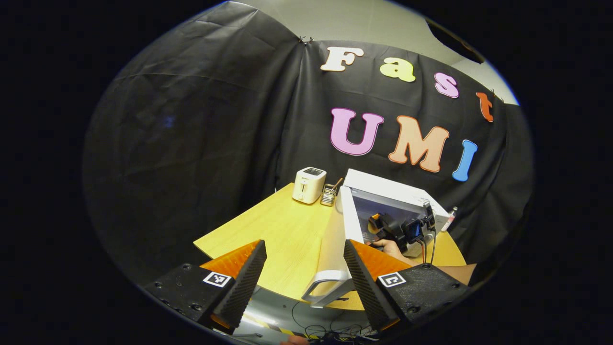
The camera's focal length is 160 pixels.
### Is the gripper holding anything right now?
No, its jaws are open with nothing between them.

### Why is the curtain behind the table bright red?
It isn't red, it's black.

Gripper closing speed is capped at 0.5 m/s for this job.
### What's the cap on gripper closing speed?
0.5 m/s

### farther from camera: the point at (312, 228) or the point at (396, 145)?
Probably the point at (396, 145).

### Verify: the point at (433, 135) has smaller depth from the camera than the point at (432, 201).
No.

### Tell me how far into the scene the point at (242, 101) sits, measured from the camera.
Depth: 57.4 centimetres.

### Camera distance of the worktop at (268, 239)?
Roughly 45.6 centimetres.

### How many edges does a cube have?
12 edges

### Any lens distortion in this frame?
Yes, strong fisheye with dark corners.

